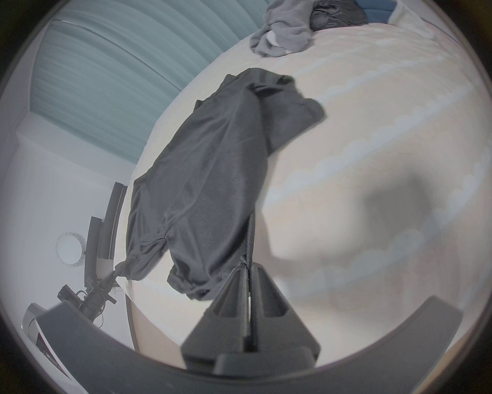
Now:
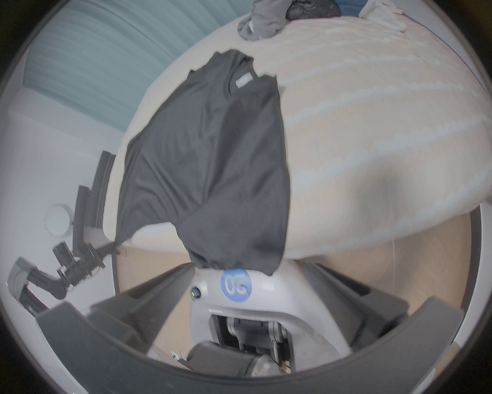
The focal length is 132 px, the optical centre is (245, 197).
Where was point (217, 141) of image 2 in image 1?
moved
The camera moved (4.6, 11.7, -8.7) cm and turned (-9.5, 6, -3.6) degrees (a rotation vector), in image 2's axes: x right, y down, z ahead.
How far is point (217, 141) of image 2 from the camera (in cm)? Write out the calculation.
Match in image 1: it moved, so can't triangulate
Estimated depth ~ 17.4 cm
